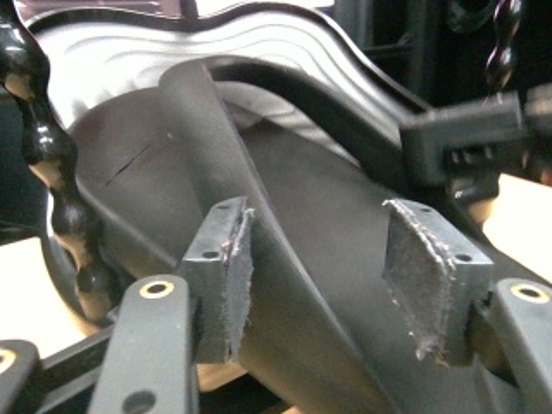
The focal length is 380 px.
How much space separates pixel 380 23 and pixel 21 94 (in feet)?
4.910

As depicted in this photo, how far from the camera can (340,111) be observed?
0.176 meters

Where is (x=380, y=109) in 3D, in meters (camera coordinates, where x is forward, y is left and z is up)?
(0.305, -0.085, 0.080)

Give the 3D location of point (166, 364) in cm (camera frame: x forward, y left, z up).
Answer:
(5.0, 1.5, -2.1)

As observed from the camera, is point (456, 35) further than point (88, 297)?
Yes

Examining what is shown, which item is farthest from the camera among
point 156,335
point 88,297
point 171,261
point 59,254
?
point 59,254

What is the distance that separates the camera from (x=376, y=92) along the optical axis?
316mm

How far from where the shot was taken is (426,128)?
5.17 inches

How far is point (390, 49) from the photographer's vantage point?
130.5 cm

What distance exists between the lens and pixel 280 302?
0.091m

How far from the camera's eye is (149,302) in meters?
0.064

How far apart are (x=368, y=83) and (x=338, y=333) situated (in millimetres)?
282

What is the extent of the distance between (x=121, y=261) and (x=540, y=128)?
0.496ft

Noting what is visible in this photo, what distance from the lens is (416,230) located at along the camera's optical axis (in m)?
0.084

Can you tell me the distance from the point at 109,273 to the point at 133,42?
21.9 cm

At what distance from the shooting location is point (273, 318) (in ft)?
0.304

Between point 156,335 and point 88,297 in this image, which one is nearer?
point 156,335

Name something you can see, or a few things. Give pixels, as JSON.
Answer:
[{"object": "upturned sole", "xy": [297, 199]}]
